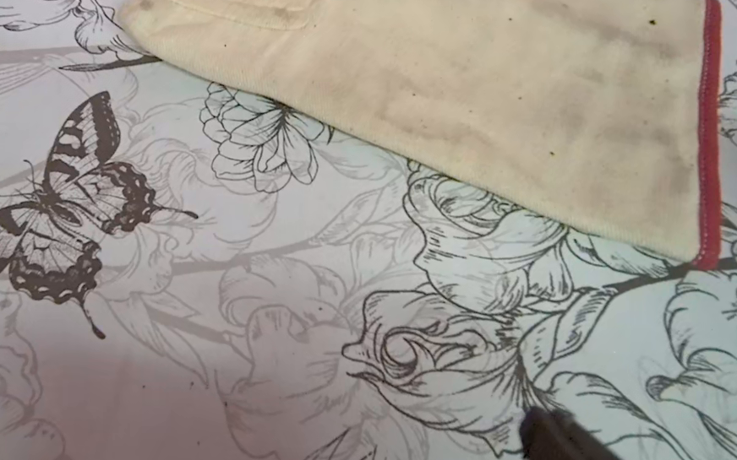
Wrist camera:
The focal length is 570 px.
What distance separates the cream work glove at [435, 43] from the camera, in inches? 8.8 inches
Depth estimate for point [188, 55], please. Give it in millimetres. 203 millimetres
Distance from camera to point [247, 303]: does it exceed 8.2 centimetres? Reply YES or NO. YES
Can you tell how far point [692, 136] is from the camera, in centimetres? 22.6 centimetres
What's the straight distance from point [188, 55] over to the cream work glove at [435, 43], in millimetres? 96 millimetres
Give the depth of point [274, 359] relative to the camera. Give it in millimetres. 168 millimetres
